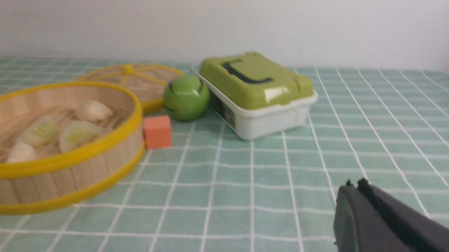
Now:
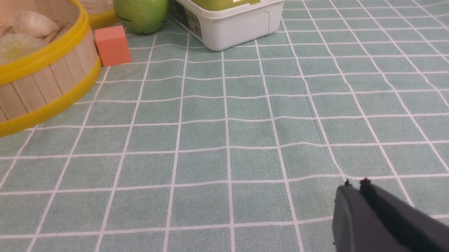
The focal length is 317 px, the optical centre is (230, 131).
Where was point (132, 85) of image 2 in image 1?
[170, 169]
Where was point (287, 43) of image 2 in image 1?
[312, 136]
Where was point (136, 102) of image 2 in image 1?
[171, 185]
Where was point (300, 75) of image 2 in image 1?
[323, 167]
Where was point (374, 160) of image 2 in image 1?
out of view
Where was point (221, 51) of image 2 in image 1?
[251, 141]
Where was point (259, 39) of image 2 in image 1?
[286, 131]
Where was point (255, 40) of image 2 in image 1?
[282, 131]
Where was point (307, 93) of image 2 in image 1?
[329, 186]
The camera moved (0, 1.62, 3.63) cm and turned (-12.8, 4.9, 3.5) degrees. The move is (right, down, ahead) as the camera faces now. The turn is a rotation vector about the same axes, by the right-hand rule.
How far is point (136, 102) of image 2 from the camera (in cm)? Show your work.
Match in image 1: (171, 185)
Lens distortion: small
Without the rotation = (171, 185) rotated by (12.8, -4.9, -3.5) degrees = (145, 118)
Disparity in y = 118 - 102 = 16 px
Pixels from centre = 118 - 131 = -13 px
Depth = (focal length · move down - pixels from centre · move ahead) / disparity = (317 · 1.62 - (-13) · 3.63) / 16 = (513.54 - (-47.19)) / 16 = 560.73 / 16 = 35.0 cm
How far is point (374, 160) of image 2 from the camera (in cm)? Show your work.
Match in image 1: out of view, so can't triangulate
Estimated depth ≈ 28.6 cm
